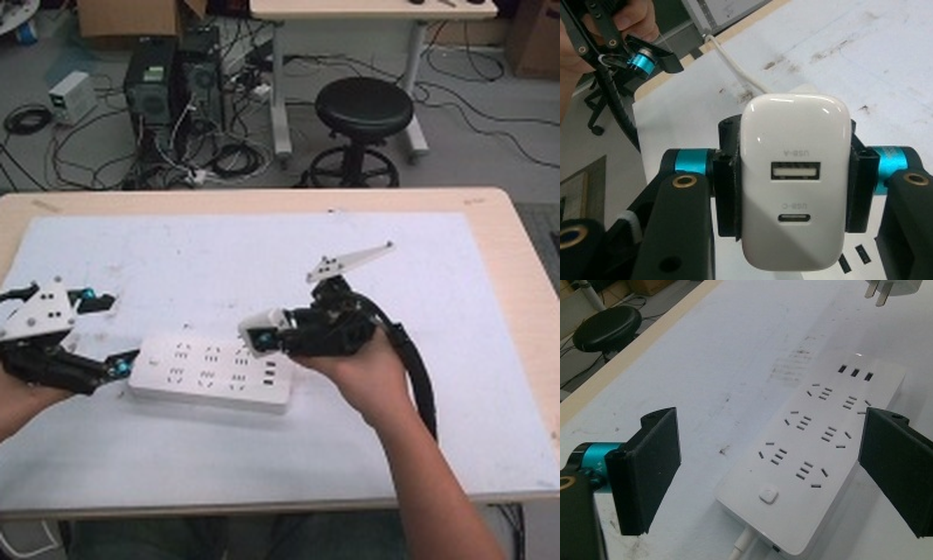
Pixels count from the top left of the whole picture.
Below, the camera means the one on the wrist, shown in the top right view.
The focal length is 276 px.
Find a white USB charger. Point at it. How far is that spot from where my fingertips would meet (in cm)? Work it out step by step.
Where the fingertips would meet: pixel (783, 167), depth ~ 11.2 cm
White USB charger: pixel (794, 181), depth ~ 6.7 cm
Ahead = object depth - fingertip depth = 6.7 - 11.2 = -4.5 cm
Right of the fingertips ~ -0.1 cm
Down from the fingertips ~ 0.1 cm
Total distance = sqrt(ahead**2 + right**2 + down**2) = sqrt((-4.5)**2 + (-0.1)**2 + 0.1**2) = 4.5 cm
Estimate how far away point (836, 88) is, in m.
0.32
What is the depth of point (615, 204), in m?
1.36
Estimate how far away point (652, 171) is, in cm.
35.9
